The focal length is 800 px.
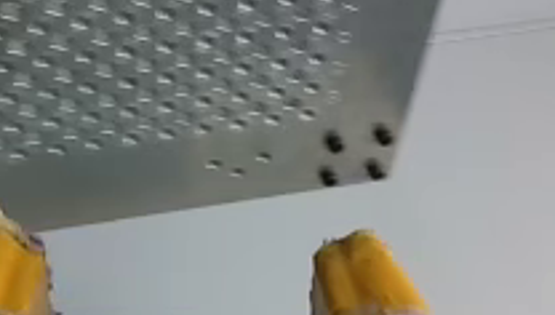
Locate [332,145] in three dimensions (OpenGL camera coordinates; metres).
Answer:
(0.031, 0.007, -0.474)

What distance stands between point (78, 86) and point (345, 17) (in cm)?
13.6

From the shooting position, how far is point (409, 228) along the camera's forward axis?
1103 millimetres

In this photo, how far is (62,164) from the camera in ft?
1.38

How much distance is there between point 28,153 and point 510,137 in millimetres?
970

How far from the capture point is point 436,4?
41.4 cm

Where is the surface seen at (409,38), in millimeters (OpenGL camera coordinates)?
(68, 62, -427)

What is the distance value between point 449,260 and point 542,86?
418 mm

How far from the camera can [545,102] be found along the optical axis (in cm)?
132.1

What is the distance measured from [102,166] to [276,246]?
0.59m

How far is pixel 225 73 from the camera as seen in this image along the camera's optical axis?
0.41 metres

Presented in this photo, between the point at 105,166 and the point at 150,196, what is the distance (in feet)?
0.13

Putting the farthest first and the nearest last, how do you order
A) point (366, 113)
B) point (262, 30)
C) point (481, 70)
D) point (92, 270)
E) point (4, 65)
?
point (481, 70)
point (92, 270)
point (366, 113)
point (262, 30)
point (4, 65)

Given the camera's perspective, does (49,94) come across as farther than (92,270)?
No

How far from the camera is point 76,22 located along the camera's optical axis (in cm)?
35.9

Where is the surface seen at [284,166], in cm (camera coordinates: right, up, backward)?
(0.4, -0.5, -47.4)

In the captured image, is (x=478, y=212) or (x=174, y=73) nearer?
(x=174, y=73)

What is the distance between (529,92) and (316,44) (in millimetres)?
997

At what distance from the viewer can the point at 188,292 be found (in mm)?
947

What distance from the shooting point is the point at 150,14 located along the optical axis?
0.36 meters

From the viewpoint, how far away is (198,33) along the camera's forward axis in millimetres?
382

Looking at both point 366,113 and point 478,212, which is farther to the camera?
point 478,212

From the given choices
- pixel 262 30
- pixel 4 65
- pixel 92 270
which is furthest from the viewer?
pixel 92 270
